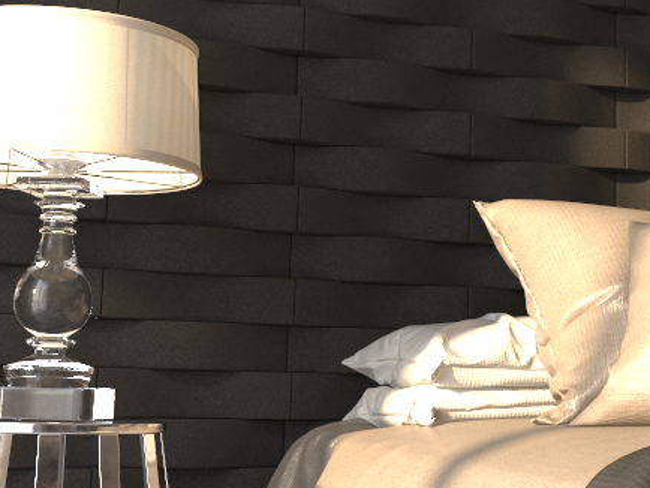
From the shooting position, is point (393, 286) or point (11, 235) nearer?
point (11, 235)

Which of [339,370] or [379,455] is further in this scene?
[339,370]

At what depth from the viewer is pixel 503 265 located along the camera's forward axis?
299 centimetres

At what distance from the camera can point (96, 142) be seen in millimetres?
2037

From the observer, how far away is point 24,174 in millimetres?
2447

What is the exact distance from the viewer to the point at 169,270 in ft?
9.06

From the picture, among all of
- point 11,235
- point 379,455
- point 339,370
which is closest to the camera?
point 379,455

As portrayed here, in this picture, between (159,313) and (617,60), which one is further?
(617,60)

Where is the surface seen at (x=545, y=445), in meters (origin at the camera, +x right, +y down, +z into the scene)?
(0.32, 0.29, 1.92)

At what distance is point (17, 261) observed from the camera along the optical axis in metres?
2.67

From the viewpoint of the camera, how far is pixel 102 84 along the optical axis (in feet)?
6.75

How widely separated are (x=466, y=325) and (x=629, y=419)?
0.56 m

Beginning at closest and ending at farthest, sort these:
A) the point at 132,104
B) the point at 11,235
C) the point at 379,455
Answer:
the point at 132,104, the point at 379,455, the point at 11,235

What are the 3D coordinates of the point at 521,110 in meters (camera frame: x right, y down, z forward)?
(0.46, -0.31, 3.03)

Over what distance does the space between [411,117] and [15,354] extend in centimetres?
99

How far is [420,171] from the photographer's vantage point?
2.95m

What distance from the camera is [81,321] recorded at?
2.20 meters

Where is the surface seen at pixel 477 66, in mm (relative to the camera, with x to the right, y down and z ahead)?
(350, -408, 2999)

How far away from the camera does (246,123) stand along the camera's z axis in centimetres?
285

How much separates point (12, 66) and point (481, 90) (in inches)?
51.2

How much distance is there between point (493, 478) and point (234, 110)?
1.28m

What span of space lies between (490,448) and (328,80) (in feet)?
3.82

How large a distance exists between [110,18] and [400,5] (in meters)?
1.03
